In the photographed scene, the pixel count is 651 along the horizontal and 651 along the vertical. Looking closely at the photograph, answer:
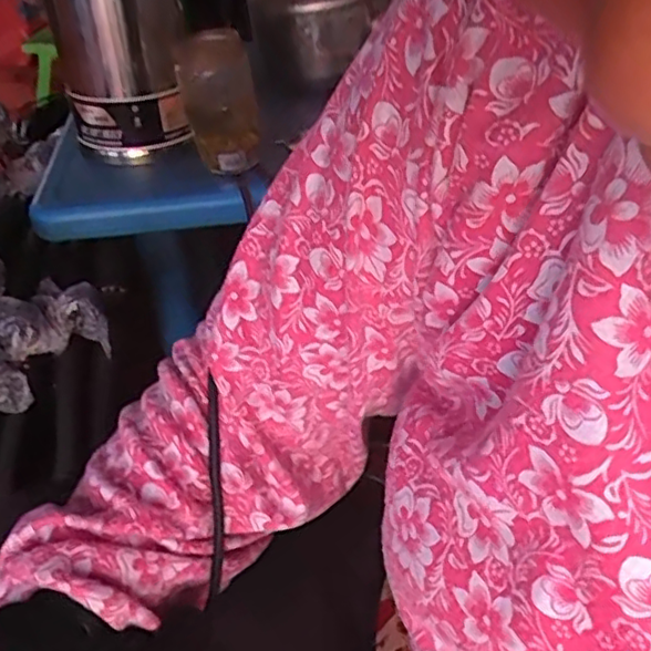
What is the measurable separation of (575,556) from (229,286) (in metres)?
0.191

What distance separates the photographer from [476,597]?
24.2cm

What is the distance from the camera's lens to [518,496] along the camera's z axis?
219 millimetres

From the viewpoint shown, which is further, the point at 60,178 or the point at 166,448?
the point at 60,178

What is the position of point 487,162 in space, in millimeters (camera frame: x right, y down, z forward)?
(50, -51, 213)

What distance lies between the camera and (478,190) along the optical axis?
0.717 ft

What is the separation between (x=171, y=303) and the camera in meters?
0.932

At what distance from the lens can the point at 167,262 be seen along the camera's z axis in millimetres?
951

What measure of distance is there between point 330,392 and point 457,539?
0.110 m

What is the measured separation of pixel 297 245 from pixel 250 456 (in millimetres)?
121

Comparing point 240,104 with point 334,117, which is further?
point 240,104

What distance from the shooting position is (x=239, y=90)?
733 mm

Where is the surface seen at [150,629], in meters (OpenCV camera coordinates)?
(-0.079, 0.138, 0.310)

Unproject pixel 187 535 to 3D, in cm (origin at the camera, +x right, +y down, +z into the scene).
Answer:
(-6.6, 10.1, 32.9)

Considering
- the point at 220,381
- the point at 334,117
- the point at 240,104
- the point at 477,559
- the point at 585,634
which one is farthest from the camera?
the point at 240,104

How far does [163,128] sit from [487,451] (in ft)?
2.237

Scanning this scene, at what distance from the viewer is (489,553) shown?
24.1cm

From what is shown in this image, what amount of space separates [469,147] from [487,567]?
0.143m

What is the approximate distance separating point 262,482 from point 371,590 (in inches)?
6.11

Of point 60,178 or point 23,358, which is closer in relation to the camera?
point 23,358

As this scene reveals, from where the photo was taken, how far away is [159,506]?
0.322 meters

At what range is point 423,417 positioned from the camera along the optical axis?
29.4 cm

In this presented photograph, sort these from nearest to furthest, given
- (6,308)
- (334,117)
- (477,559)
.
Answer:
(477,559), (334,117), (6,308)
